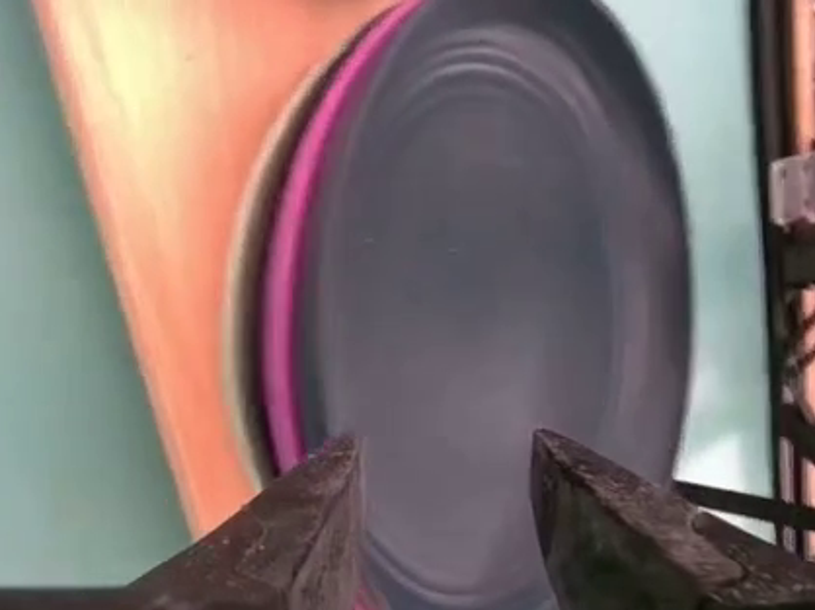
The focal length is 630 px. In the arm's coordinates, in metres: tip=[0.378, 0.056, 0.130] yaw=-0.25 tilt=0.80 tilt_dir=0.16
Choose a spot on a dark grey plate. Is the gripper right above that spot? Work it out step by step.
Dark grey plate: at (492, 322)
Spot straight below the gripper: (214, 412)
Error right in the picture ≈ 0.080 m
Error up in the picture ≈ 0.023 m
Picture right, in the arm's axes = (cos(yaw), sin(yaw)) = (cos(-0.25), sin(-0.25)) = (0.969, -0.247)
Picture up, in the arm's axes = (-sin(yaw), cos(yaw)) = (0.247, 0.969)
Move = error right * picture right + error up * picture up = 0.080 * (0.969, -0.247) + 0.023 * (0.247, 0.969) = (0.083, 0.003) m
New position = tip + move = (0.378, 0.056) + (0.083, 0.003) = (0.461, 0.059) m
Distance to move = sqrt(0.083^2 + 0.003^2) = 0.083 m
Lined up (within 0.02 m)? 0.083 >= 0.02, so no
